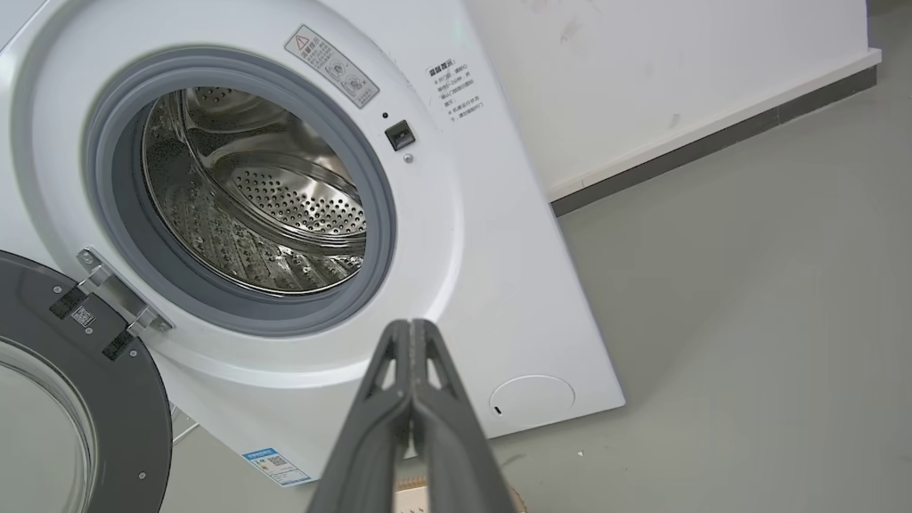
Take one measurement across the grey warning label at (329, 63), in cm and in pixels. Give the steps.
Actual span: about 8.2 cm
Opposite edges: (293, 34), (371, 98)
Span in pixels = sqrt((371 - 293)^2 + (98 - 34)^2) = 101 px
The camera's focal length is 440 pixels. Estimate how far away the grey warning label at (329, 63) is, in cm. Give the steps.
Distance = focal length * actual span / span in pixels = 440 * 8.2 / 101 = 35.7 cm
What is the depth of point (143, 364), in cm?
56.5
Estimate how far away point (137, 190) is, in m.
0.53
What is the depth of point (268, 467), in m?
0.78
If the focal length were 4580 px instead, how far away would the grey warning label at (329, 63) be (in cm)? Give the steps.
Distance = focal length * actual span / span in pixels = 4580 * 8.2 / 101 = 371.8 cm
